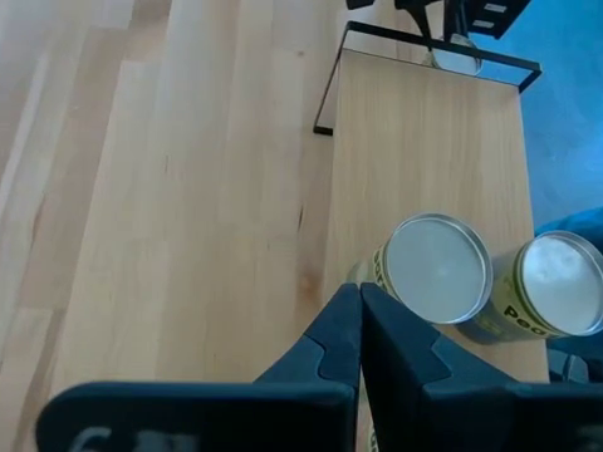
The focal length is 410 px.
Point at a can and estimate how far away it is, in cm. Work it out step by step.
Position in the image: (554, 290)
Edge pixels: (532, 240), (540, 338)
Span in the image = √((540 - 532)² + (338 - 240)²) = 98 px
Actual span ≈ 6.4 cm
Depth = focal length · actual span / span in the image = 410 · 6.4 / 98 = 26.8 cm
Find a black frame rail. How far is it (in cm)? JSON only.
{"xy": [358, 26], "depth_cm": 37.7}
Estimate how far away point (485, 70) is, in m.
0.42
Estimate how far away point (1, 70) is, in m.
0.48
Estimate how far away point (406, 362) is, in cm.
6.5
